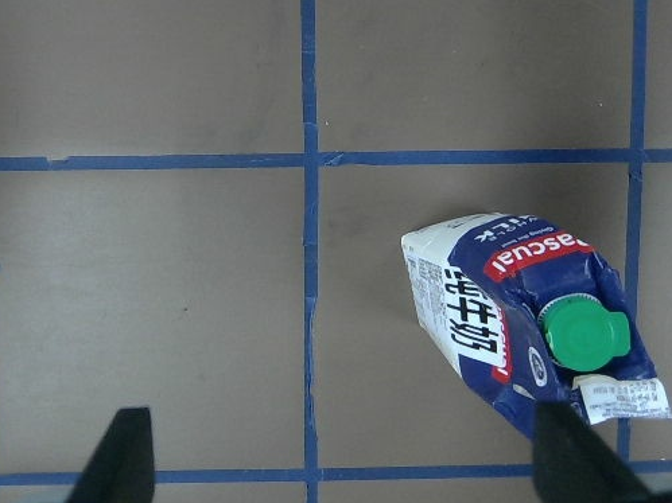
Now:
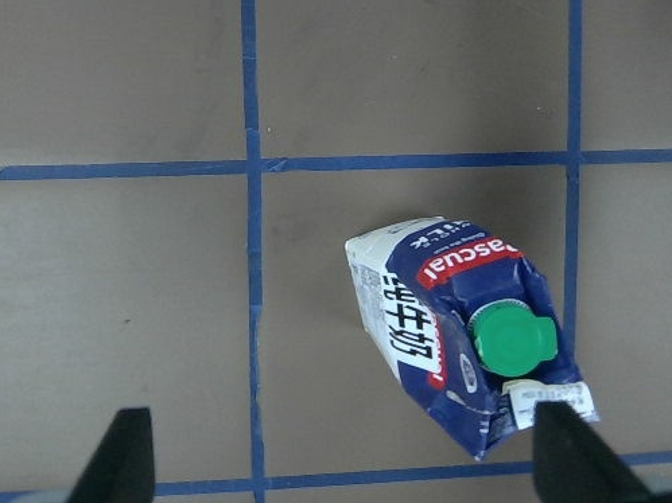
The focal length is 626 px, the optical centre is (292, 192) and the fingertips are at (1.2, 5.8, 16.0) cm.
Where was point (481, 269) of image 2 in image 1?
[551, 263]
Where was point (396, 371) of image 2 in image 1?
[456, 365]
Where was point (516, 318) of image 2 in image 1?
[588, 312]
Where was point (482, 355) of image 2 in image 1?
[553, 349]
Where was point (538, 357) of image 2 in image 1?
[610, 352]
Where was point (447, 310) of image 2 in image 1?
[518, 302]
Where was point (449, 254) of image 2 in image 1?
[517, 248]
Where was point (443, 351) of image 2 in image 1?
[509, 345]
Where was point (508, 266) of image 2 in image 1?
[579, 261]
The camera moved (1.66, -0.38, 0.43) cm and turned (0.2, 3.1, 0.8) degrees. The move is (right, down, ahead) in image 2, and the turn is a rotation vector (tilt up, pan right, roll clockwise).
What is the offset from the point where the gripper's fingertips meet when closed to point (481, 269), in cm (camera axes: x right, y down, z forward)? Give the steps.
Same point in image 1: (551, 263)
Lens distortion: small
Without the rotation = (551, 263) rotated by (-0.2, -3.1, -0.8) degrees = (513, 260)
Shift in x = 513 − 481 = 32 px
Pixels from centre = 513 − 292 = 221 px
Depth = (focal length × move right − pixels from centre × move ahead) ÷ shift = (626 × 1.66 − 221 × 0.43) ÷ 32 = (1039.16 − 95.03) ÷ 32 = 944.13 ÷ 32 = 29.5 cm
Right of the camera = (x − centre x) × depth ÷ focal length = (481 − 292) × 29.5 ÷ 626 = 8.9 cm
Down from the camera = (y − centre y) × depth ÷ focal length = (269 − 192) × 29.5 ÷ 626 = 3.6 cm
From the fingertips = (right, down, depth) − fingertips = (8.9, 3.6, 29.5) − (1.2, 5.8, 16.0) = (7.7, -2.2, 13.5) cm
Between the fingers? no
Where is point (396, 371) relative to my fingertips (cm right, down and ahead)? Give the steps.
Same point in image 1: (456, 365)
Lens distortion: small
Without the rotation = (456, 365) rotated by (-0.2, -3.1, -0.8) degrees = (423, 363)
Shift in x = 423 − 396 = 27 px
Pixels from centre = 423 − 292 = 131 px
Depth = (focal length × move right − pixels from centre × move ahead) ÷ shift = (626 × 1.66 − 131 × 0.43) ÷ 27 = (1039.16 − 56.33) ÷ 27 = 982.83 ÷ 27 = 36.4 cm
Right of the camera = (x − centre x) × depth ÷ focal length = (396 − 292) × 36.4 ÷ 626 = 6.0 cm
Down from the camera = (y − centre y) × depth ÷ focal length = (371 − 192) × 36.4 ÷ 626 = 10.4 cm
From the fingertips = (right, down, depth) − fingertips = (6.0, 10.4, 36.4) − (1.2, 5.8, 16.0) = (4.8, 4.6, 20.4) cm
Between the fingers? no
